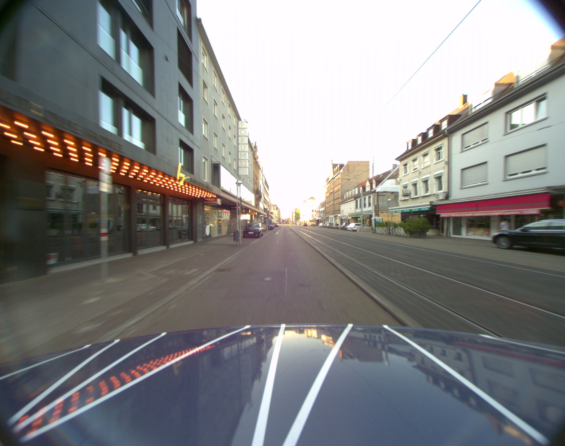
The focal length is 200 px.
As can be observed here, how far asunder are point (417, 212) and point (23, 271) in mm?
30463

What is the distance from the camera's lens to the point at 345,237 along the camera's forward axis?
19.6 m

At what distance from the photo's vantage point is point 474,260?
26.5ft

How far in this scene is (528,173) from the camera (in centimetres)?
1357

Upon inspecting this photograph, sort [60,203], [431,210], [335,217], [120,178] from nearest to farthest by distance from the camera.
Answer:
[60,203] → [120,178] → [431,210] → [335,217]

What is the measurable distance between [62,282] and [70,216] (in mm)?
2124

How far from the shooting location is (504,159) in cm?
1482

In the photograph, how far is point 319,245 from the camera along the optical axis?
1293 centimetres

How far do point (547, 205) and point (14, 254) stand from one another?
26.0 metres

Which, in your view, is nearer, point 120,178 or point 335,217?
point 120,178

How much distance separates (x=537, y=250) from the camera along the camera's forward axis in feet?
32.6

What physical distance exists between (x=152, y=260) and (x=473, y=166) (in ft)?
81.6

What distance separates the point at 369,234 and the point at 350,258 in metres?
20.3

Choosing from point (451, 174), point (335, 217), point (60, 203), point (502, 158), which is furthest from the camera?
point (335, 217)

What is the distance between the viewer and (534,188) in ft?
42.8

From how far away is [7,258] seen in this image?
185 inches

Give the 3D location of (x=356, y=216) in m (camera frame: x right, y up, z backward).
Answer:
(16.82, 1.93, -45.99)

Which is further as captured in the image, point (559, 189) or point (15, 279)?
point (559, 189)

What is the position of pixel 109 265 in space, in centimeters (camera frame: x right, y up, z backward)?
(-646, -150, -736)

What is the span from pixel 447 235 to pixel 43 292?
87.8 ft

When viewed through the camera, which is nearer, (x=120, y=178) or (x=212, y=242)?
(x=120, y=178)

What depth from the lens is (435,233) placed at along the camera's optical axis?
2224 cm

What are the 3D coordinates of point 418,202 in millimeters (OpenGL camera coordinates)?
(16608, 2809, -24497)
